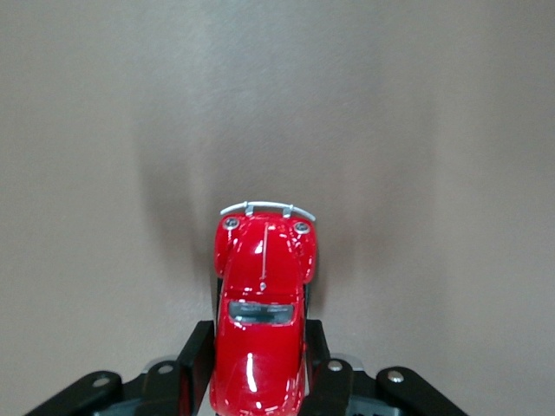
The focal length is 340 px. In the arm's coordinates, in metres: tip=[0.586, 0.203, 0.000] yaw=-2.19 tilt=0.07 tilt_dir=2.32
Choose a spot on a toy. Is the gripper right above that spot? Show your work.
Toy: at (260, 321)
Going straight down, the gripper lands at: (259, 338)
Offset right in the picture ≈ 0.004 m
Offset up in the picture ≈ 0.022 m
Picture right, in the arm's axes = (cos(yaw), sin(yaw)) = (cos(-2.19), sin(-2.19)) = (-0.580, -0.814)
Picture up, in the arm's axes = (-sin(yaw), cos(yaw)) = (0.814, -0.580)
Move = offset right · picture right + offset up · picture up = 0.004 · (-0.580, -0.814) + 0.022 · (0.814, -0.580) = (0.016, -0.016) m
New position = tip + move = (0.586, 0.203) + (0.016, -0.016) = (0.602, 0.187) m
Distance to move = √(0.016² + (-0.016)²) = 0.023 m
Lined up (within 0.02 m)? 0.023 ≥ 0.02, so no
